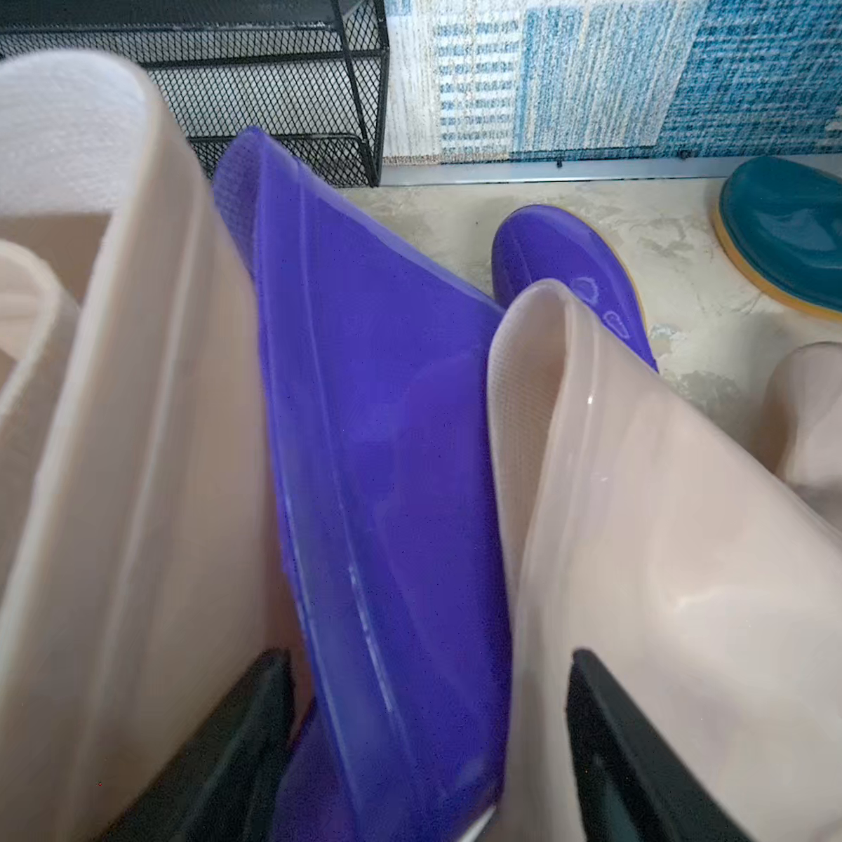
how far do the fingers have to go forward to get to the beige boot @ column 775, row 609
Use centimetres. For the fingertips to be even with the beige boot @ column 775, row 609, the arm must advance 5.0 centimetres.
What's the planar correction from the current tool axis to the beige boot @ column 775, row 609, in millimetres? To center the beige boot @ column 775, row 609 on the tool axis, the gripper moves 115 millimetres to the right and 40 millimetres down.
